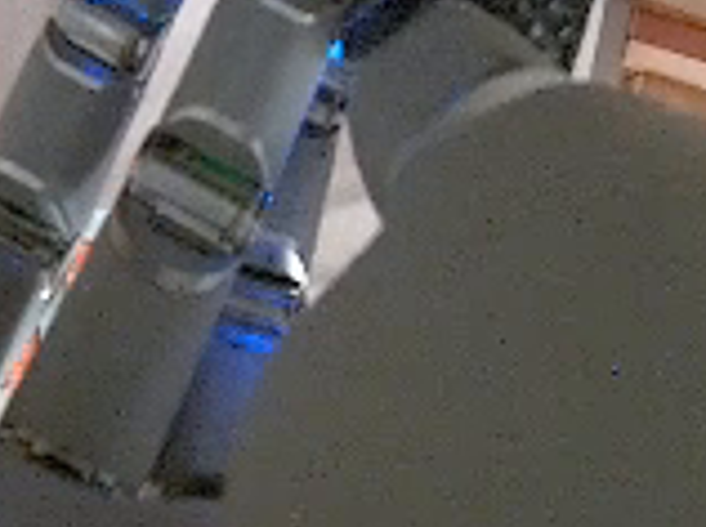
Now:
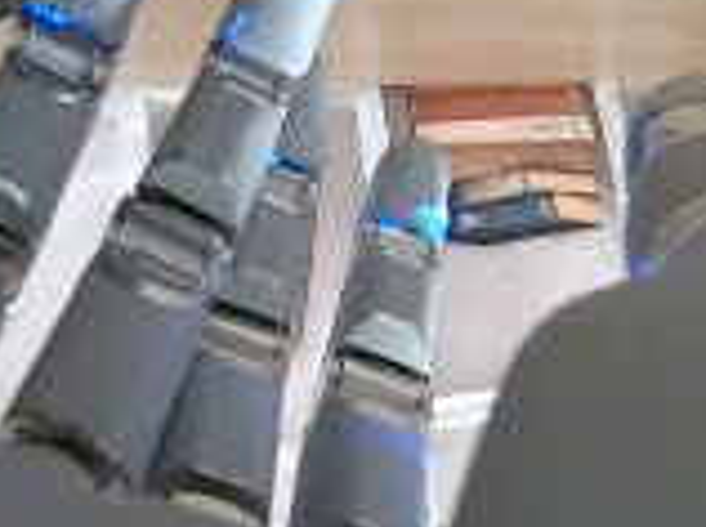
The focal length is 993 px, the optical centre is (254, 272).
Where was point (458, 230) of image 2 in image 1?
hidden
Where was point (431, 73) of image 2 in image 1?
out of view
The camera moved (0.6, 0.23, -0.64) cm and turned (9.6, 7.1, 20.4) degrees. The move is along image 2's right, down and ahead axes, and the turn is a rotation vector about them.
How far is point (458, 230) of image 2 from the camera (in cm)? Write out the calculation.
Same point in image 1: hidden, so can't triangulate
Depth ≈ 61.6 cm
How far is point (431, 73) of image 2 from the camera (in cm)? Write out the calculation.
Same point in image 1: out of view, so can't triangulate
Depth ≈ 60.6 cm
